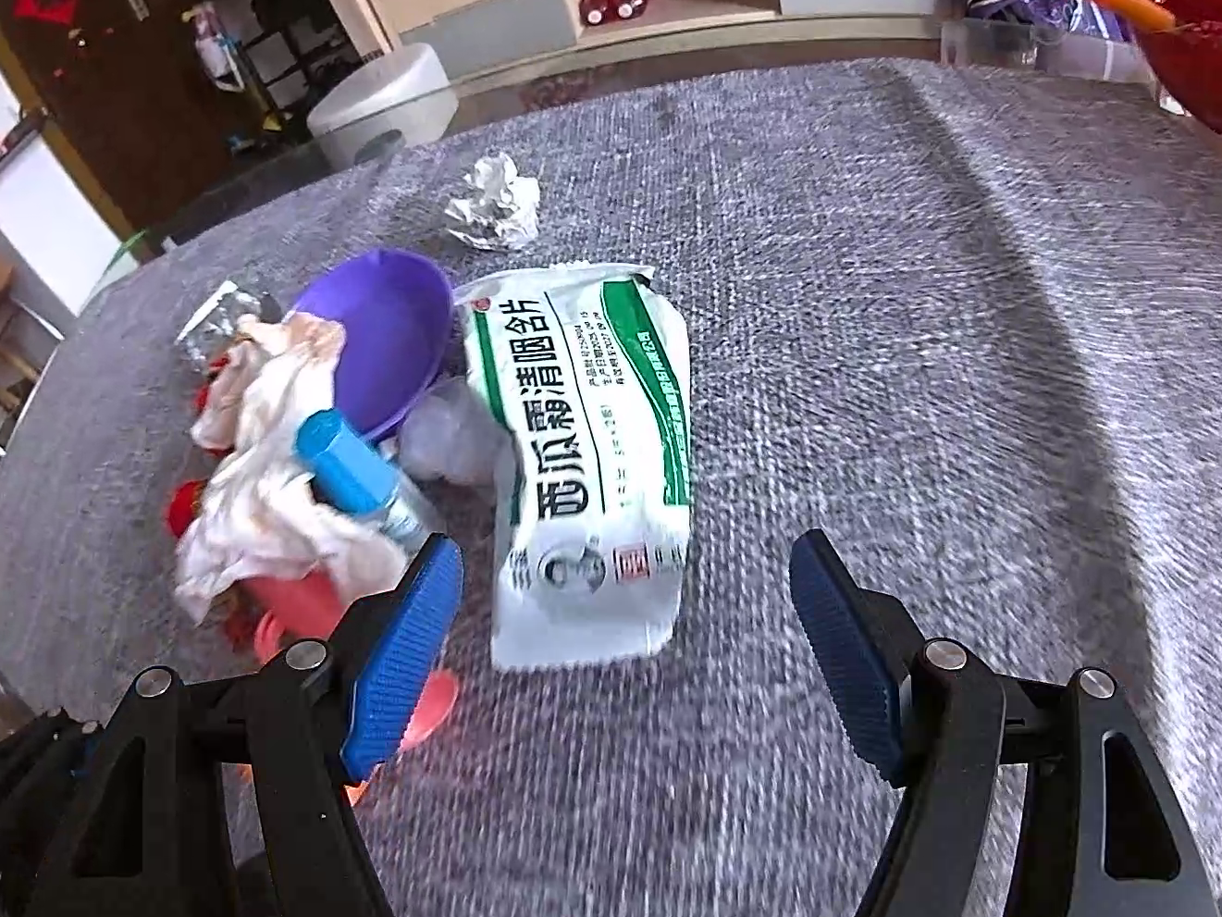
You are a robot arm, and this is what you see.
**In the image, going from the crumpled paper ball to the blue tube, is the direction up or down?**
Down

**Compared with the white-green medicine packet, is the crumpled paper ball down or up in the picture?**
Up

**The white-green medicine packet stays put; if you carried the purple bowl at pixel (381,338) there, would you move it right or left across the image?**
Right

